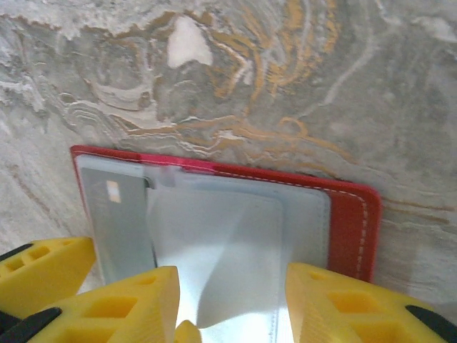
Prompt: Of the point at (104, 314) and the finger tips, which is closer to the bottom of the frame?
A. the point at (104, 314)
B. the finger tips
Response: A

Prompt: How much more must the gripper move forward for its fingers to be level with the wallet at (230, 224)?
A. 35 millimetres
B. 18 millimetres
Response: B

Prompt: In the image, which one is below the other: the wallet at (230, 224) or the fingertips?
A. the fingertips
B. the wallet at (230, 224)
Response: A

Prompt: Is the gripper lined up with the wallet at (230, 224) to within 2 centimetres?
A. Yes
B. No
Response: A

